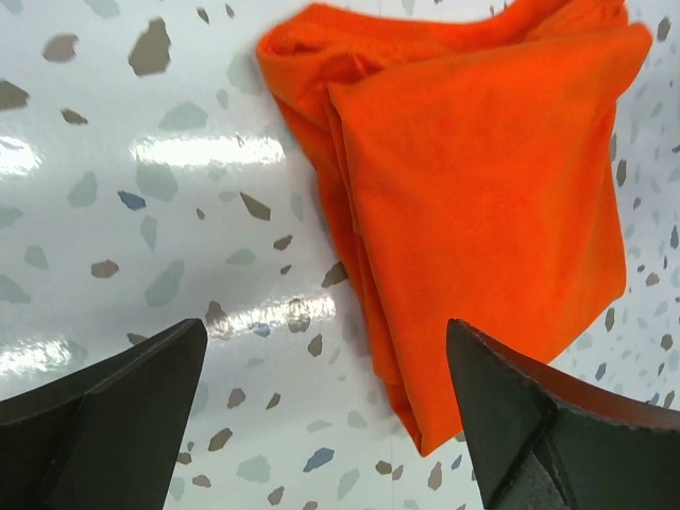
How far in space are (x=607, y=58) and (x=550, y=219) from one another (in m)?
0.087

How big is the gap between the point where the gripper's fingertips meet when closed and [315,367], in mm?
87

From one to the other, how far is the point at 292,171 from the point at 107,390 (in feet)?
0.463

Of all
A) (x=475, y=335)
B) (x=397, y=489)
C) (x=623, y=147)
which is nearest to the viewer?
(x=475, y=335)

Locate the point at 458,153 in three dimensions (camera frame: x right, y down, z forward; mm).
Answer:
(54, -51, 199)

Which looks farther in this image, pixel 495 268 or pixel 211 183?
pixel 495 268

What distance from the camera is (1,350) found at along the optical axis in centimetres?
16.5

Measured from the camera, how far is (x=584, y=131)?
0.239 m

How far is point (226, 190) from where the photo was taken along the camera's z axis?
0.193 metres

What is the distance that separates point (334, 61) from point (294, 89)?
0.021 meters

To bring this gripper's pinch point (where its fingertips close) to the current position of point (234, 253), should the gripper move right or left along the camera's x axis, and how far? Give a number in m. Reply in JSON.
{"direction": "left", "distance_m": 0.046}

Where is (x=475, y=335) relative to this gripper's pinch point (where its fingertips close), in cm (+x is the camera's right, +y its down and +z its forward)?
(4.6, -0.2, -2.8)

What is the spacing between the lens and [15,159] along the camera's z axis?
0.517 ft

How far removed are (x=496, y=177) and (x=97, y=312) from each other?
199 mm

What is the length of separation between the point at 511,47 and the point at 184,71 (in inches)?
6.14

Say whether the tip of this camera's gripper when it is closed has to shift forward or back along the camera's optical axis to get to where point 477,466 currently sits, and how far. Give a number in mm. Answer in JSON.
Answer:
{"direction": "back", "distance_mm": 34}

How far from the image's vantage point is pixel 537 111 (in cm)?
20.8

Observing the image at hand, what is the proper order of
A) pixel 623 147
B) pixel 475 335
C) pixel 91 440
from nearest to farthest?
pixel 91 440 < pixel 475 335 < pixel 623 147

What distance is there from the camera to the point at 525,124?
0.685ft

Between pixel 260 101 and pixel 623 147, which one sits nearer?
pixel 260 101

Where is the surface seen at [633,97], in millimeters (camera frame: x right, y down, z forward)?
(217, -122, 310)

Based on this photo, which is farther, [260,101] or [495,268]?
[495,268]

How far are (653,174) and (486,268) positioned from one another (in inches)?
8.89

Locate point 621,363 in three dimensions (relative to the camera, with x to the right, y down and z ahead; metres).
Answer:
(0.239, 0.092, 0.357)

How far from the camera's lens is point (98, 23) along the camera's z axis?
0.533ft

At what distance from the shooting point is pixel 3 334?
6.47 inches

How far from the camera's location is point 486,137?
202mm
